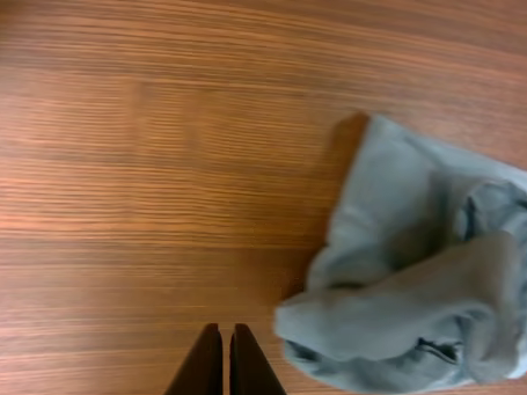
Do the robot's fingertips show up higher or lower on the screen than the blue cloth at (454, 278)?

lower

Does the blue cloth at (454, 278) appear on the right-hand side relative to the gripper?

yep

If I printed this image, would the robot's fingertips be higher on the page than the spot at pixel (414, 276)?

nope

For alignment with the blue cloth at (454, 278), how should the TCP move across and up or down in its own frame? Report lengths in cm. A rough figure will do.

14 to the right, 7 down

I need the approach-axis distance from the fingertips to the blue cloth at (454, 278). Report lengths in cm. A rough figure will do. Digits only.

13

